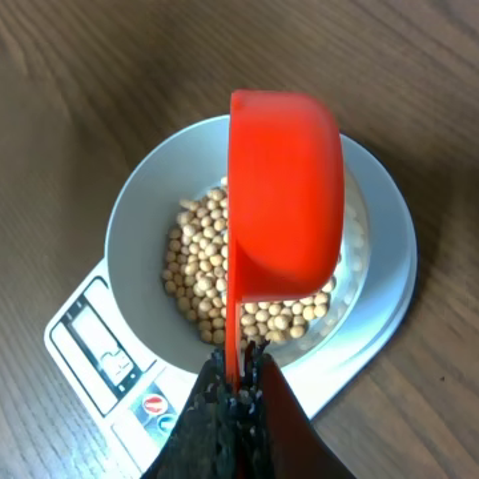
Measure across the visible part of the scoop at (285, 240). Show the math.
True size ~ 2.7 cm
Edges: (229, 239), (340, 241)
Apparent size = sqrt((340 - 229)**2 + (241 - 239)**2) = 111 px
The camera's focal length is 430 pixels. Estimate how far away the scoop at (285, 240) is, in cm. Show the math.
Distance from the camera = focal length * true size / apparent size = 430 * 2.7 / 111 = 10.5 cm
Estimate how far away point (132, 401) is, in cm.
25.2
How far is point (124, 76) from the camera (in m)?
0.340
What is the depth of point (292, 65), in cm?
30.0
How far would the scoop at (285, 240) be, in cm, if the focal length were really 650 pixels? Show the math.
Distance from the camera = focal length * true size / apparent size = 650 * 2.7 / 111 = 15.8 cm
